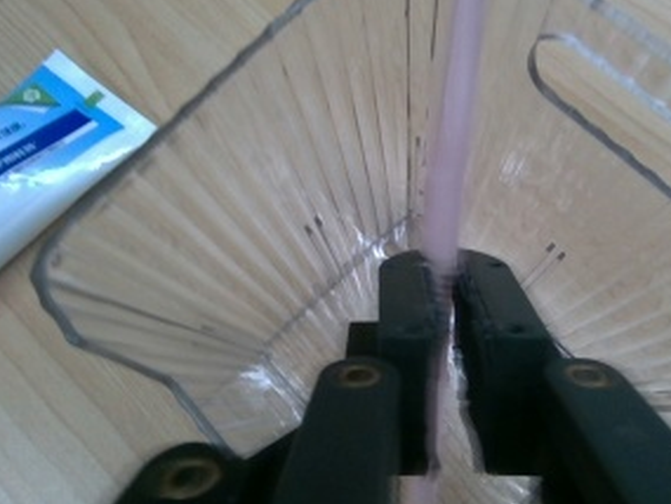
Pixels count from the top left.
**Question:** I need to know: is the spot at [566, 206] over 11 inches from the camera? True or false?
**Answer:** false

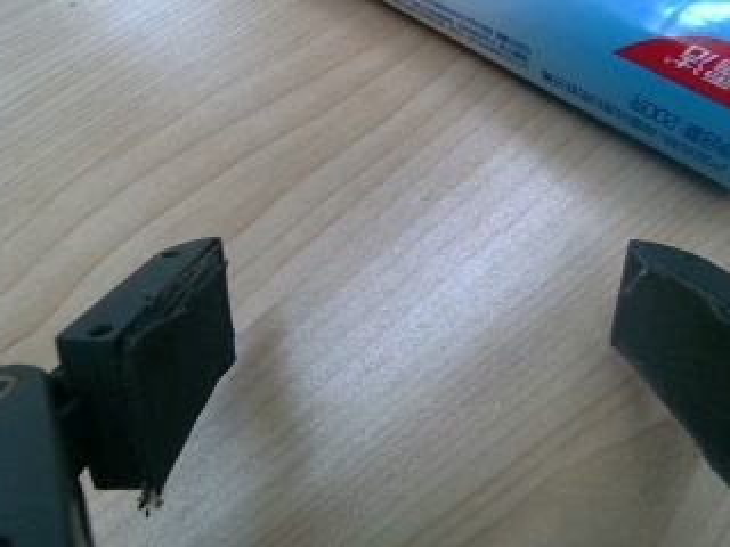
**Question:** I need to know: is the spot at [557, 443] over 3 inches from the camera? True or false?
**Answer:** true

